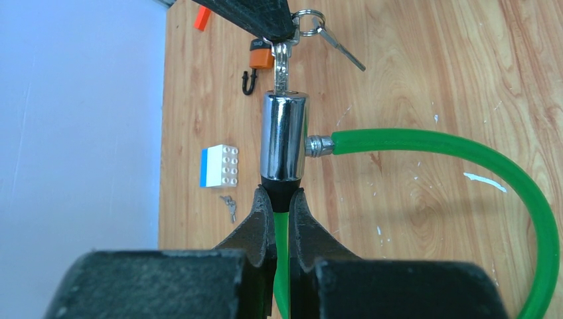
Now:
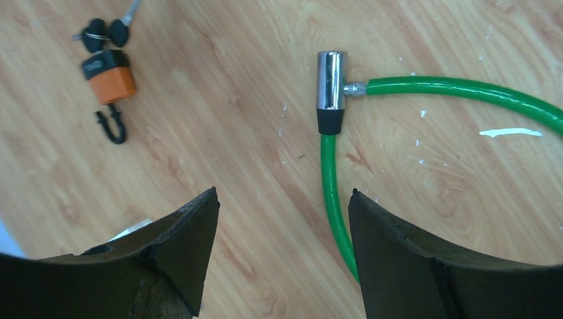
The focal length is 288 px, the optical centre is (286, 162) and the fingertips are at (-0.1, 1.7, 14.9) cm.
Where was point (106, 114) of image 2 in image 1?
[249, 74]
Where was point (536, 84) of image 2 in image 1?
[516, 153]
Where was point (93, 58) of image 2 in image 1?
[260, 39]
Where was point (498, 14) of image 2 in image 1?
[508, 95]
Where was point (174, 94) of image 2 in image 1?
[291, 77]
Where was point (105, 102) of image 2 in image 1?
[252, 66]
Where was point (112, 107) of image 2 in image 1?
[254, 71]
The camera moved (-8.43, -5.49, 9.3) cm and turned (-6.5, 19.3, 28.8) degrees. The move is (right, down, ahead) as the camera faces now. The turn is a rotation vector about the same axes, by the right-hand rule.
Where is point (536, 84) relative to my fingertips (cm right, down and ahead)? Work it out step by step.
Same point in image 1: (516, 153)
Lens distortion: small
With the camera's turn undone = (516, 153) rotated by (6.5, -19.3, -28.8) degrees = (360, 52)
Disparity in x = 360 - 536 = -176 px
Pixels from centre = 360 - 286 = 74 px
Depth = (focal length × move right - pixels from centre × move ahead) / disparity = (288 × (-8.43) - 74 × 9.3) / (-176) = (-2427.84 - 688.2) / (-176) = -3116.04 / (-176) = 17.7 cm
Right of the camera ≈ 15.6 cm
Down from the camera ≈ -4.8 cm
From the fingertips = (right, down, depth) - fingertips = (15.6, -4.8, 17.7) - (-0.1, 1.7, 14.9) = (15.7, -6.5, 2.8) cm
Would the fingertips close on that exact spot? no
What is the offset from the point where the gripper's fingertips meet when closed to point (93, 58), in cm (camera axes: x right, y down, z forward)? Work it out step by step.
Same point in image 1: (260, 39)
Lens distortion: small, but the point shifts too little to triangulate reliably
Depth by eye ≈ 26.6 cm
Right of the camera ≈ -18.1 cm
Down from the camera ≈ -9.7 cm
From the fingertips = (right, down, depth) - fingertips = (-18.1, -9.7, 26.6) - (-0.1, 1.7, 14.9) = (-18.0, -11.4, 11.7) cm
Would the fingertips close on that exact spot? no
